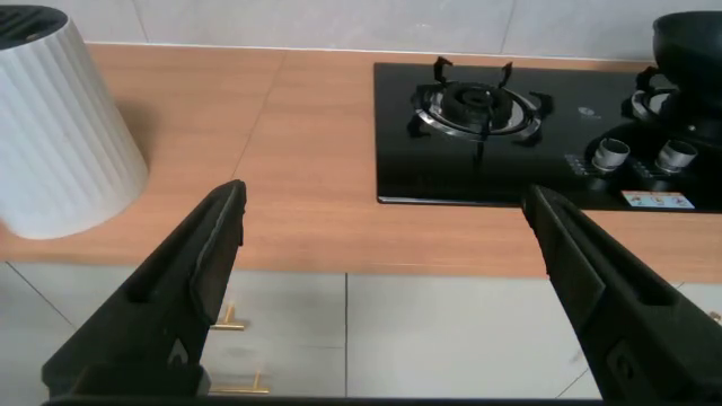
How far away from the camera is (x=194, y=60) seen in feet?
2.413

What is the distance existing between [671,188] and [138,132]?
75.5cm

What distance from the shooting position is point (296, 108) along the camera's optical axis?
602mm

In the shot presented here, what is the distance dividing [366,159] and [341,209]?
10.0 centimetres

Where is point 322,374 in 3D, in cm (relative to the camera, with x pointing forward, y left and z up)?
(62.7, 6.4, -29.5)

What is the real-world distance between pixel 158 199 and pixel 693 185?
694 millimetres

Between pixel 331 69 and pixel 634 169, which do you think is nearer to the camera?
pixel 634 169

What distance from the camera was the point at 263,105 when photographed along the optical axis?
0.611 metres

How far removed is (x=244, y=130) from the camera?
554 millimetres

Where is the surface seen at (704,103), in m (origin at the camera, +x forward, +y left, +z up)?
(0.519, -0.495, 0.145)

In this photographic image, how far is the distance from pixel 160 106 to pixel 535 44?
749 mm

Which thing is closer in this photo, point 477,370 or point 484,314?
point 484,314

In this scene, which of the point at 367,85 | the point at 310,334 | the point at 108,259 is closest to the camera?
the point at 108,259

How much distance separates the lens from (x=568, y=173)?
495 millimetres

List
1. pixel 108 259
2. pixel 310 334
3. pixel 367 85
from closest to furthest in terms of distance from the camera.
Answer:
1. pixel 108 259
2. pixel 310 334
3. pixel 367 85

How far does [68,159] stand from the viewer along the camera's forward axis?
0.364m

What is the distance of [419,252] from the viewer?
39.9cm

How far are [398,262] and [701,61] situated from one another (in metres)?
0.512

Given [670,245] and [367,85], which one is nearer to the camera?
[670,245]

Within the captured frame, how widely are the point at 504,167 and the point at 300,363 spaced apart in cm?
43.3

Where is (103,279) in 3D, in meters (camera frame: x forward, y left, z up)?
(0.394, 0.278, -0.082)

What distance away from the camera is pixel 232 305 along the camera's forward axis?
43.6 cm

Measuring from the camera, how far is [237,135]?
544 mm
